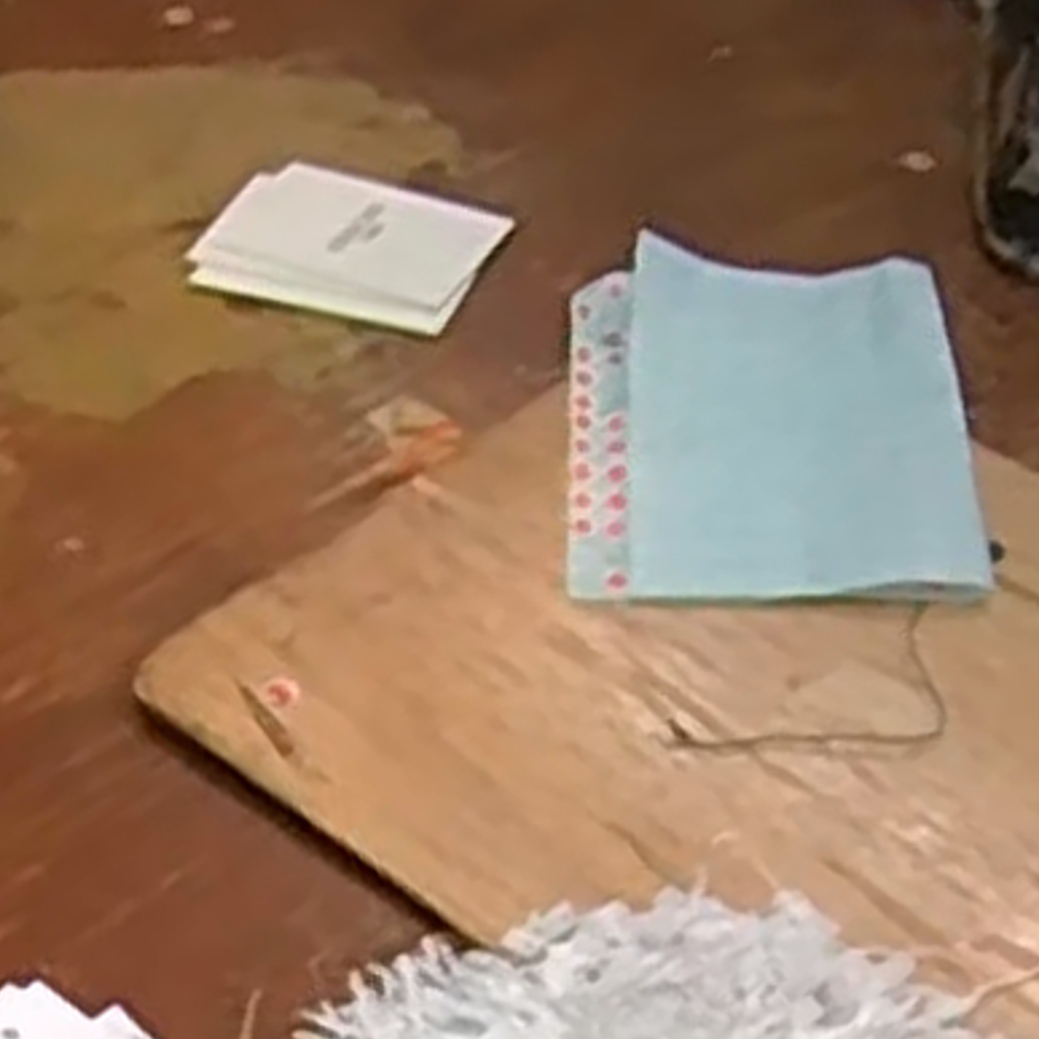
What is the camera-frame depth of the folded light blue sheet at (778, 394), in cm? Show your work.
Opposite edges: (570, 420), (968, 423)
Physical size parallel to the image plane ≈ 12.7 cm
Size in the image = √((968 - 570)² + (423 - 420)²) = 398 px
Focal length ≈ 2000 px
Distance from the camera = focal length × physical size / size in the image = 2000 × 12.7 / 398 = 63.8 cm
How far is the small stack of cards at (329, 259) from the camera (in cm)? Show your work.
Opposite edges: (213, 220), (478, 276)
Physical size parallel to the image plane ≈ 9.5 cm
Size in the image = √((478 - 213)² + (276 - 220)²) = 271 px
Distance from the camera = focal length × physical size / size in the image = 2000 × 9.5 / 271 = 70.1 cm
